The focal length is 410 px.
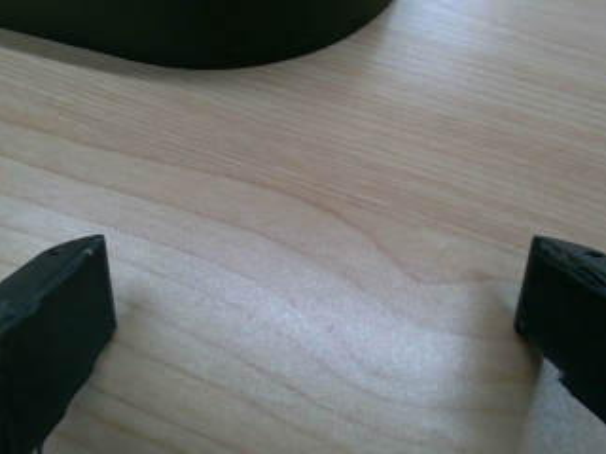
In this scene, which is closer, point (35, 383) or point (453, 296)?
point (35, 383)

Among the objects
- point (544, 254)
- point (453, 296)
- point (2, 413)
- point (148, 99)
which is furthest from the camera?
point (148, 99)

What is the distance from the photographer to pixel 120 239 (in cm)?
10.4

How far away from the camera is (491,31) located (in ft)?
0.472

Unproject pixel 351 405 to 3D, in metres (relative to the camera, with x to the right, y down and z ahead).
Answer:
(0.010, 0.039, 0.090)

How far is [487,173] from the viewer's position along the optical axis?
11.8 cm

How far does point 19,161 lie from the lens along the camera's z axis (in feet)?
0.369

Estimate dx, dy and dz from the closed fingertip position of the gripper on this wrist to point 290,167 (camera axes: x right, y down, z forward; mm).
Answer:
(-5, -23, 3)

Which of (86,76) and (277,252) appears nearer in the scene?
(277,252)

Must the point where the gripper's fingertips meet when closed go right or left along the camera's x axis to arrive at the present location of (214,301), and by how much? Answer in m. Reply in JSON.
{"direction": "left", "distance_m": 0.023}

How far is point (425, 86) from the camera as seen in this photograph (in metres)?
0.131

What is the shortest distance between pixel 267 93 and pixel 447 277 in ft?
0.246

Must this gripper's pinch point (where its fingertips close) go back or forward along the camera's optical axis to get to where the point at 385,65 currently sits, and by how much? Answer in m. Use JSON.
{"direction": "forward", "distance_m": 0.022}

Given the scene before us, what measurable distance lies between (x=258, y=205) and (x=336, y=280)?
0.095ft

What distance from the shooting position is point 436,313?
10.0cm

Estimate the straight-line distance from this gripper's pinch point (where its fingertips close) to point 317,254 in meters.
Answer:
0.008

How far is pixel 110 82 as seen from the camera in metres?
0.127

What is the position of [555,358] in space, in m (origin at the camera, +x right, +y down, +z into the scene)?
(0.046, 0.024, 0.078)

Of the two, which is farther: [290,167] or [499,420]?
[290,167]

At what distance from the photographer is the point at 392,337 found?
9.7cm

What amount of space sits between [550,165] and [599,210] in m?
0.017

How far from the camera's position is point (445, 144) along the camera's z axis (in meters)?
0.122

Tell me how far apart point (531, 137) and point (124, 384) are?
0.128 metres

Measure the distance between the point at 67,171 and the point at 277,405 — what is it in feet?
0.279

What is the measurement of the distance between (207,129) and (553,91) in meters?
0.108

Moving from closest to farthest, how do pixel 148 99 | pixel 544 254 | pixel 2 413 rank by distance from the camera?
1. pixel 2 413
2. pixel 544 254
3. pixel 148 99

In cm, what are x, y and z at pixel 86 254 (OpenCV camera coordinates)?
(-3.9, 0.5, 7.2)
